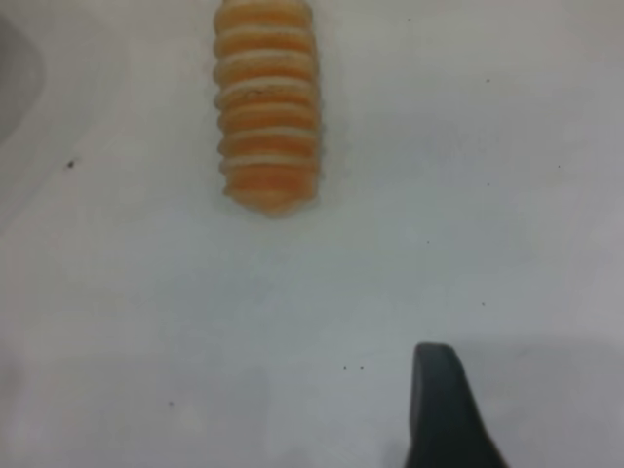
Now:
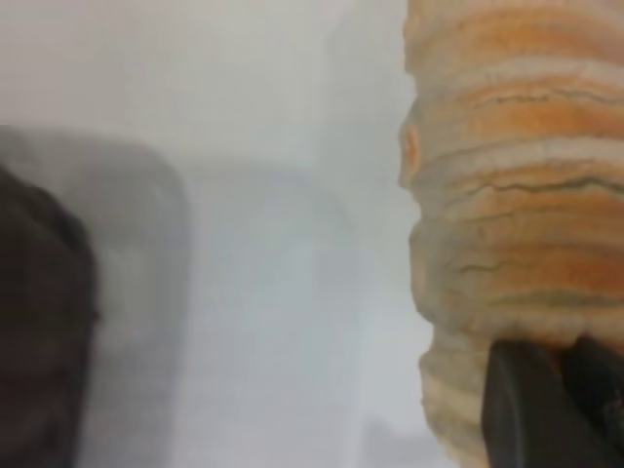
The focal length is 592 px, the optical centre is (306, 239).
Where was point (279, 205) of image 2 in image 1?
[156, 79]
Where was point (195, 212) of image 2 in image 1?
[109, 95]
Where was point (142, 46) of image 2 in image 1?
[58, 16]
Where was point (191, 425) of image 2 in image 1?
[133, 209]
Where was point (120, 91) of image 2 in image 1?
[50, 43]
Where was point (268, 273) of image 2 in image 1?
[158, 116]
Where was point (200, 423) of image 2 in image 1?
[138, 206]
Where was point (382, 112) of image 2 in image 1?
[201, 17]
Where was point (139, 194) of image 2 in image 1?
[74, 95]
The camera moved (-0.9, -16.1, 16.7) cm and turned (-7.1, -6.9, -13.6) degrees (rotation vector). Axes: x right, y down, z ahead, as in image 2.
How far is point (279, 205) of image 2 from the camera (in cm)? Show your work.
In image 1: (156, 79)
Lens distortion: small
Without the rotation = (156, 79) rotated by (7.1, 6.9, 13.6) degrees = (276, -22)
Shift in y = -22 − 205 = -227 px
Pixels from centre = -22 − 239 = -261 px
Depth = (focal length × move down − pixels from centre × move ahead) ÷ shift = (592 × (-16.1) − (-261) × 16.7) ÷ (-227) = (-9531.2 − (-4358.7)) ÷ (-227) = -5172.5 ÷ (-227) = 22.8 cm
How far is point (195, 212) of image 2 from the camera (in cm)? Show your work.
In image 1: (109, 95)
Lens distortion: small
Without the rotation = (109, 95) rotated by (7.1, 6.9, 13.6) degrees = (226, -15)
Shift in y = -15 − 212 = -227 px
Pixels from centre = -15 − 239 = -254 px
Depth = (focal length × move down − pixels from centre × move ahead) ÷ shift = (592 × (-16.1) − (-254) × 16.7) ÷ (-227) = (-9531.2 − (-4241.8)) ÷ (-227) = -5289.4 ÷ (-227) = 23.3 cm
